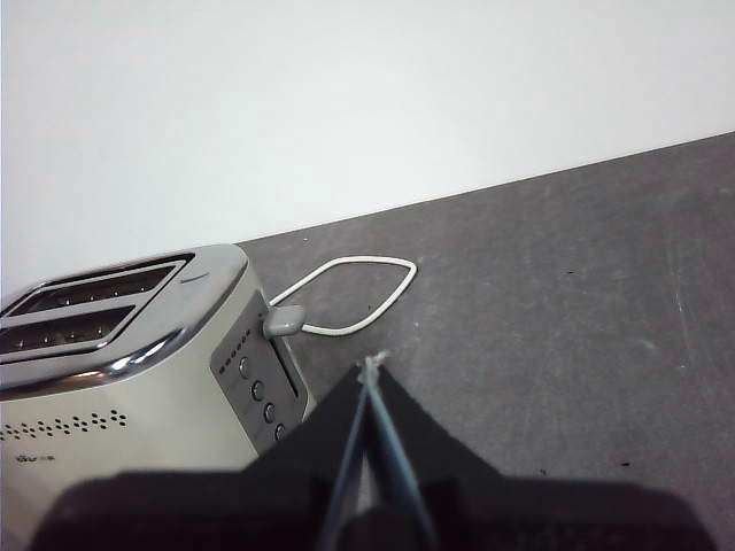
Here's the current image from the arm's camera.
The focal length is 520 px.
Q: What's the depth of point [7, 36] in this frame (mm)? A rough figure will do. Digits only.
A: 762
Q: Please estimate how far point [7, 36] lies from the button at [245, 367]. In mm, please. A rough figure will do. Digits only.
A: 750
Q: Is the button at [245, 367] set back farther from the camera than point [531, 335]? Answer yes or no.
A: no
